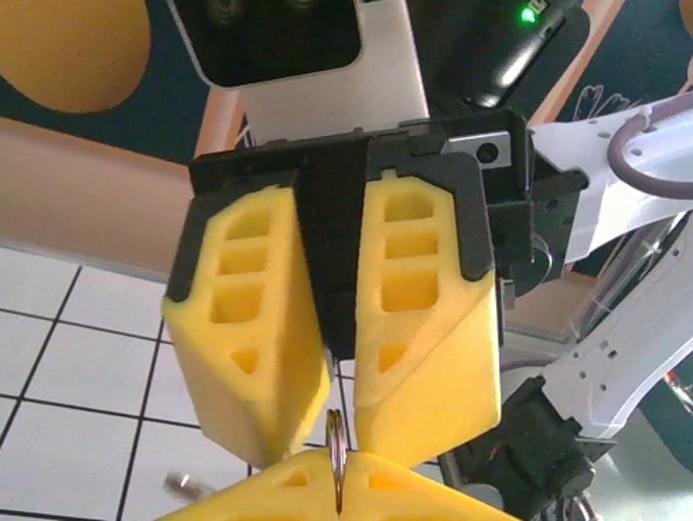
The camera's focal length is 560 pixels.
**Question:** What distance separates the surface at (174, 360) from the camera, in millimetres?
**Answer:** 554 millimetres.

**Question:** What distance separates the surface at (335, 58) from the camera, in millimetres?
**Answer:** 140 millimetres.

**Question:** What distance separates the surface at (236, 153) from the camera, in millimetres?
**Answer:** 152 millimetres.

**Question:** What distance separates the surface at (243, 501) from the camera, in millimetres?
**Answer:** 72 millimetres.

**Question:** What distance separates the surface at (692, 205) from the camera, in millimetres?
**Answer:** 316 millimetres.

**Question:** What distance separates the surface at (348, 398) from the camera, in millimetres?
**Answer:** 605 millimetres.

